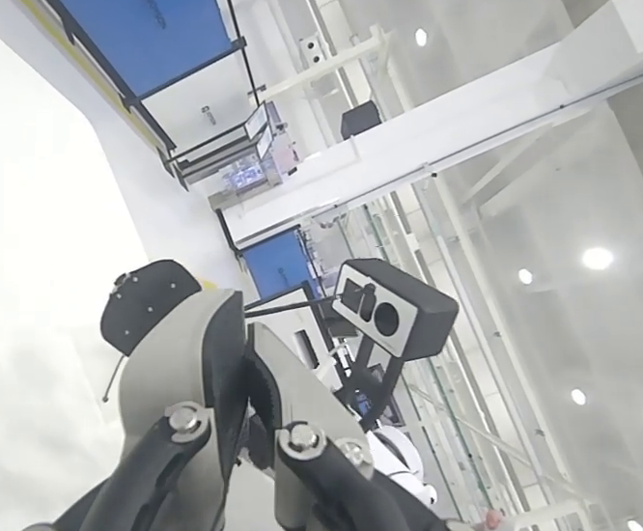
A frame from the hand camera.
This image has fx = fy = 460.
**what is distance of the surface at (108, 412) to the camera**
0.36 m

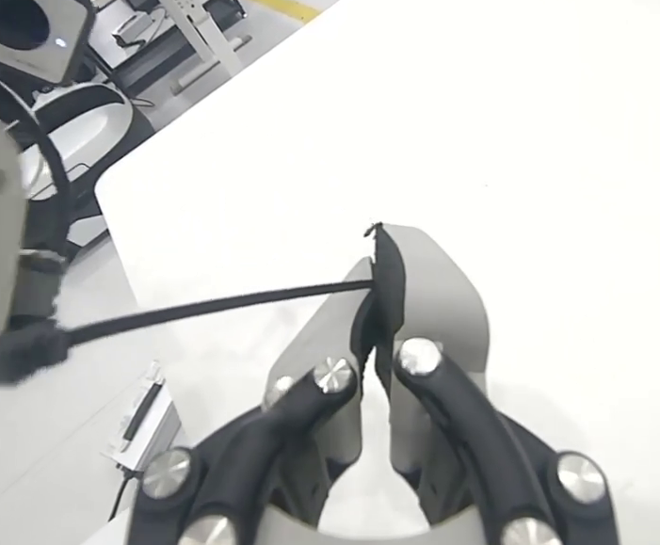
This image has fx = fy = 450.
**what is distance of the surface at (569, 472) to the camera**
0.07 m

